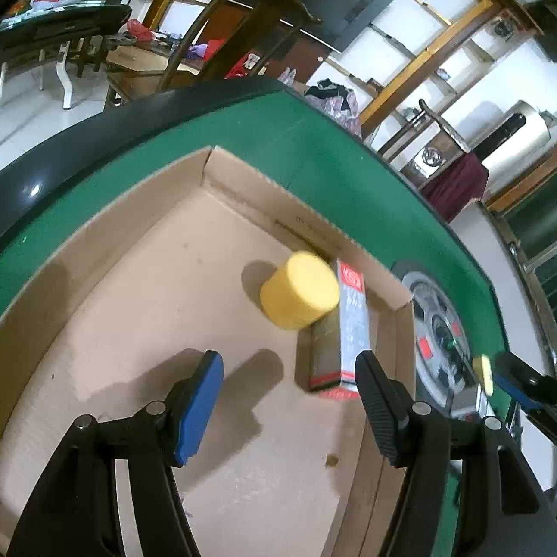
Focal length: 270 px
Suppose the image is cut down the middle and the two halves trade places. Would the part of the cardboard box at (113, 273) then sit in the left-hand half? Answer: no
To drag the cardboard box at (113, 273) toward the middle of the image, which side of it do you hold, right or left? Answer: right
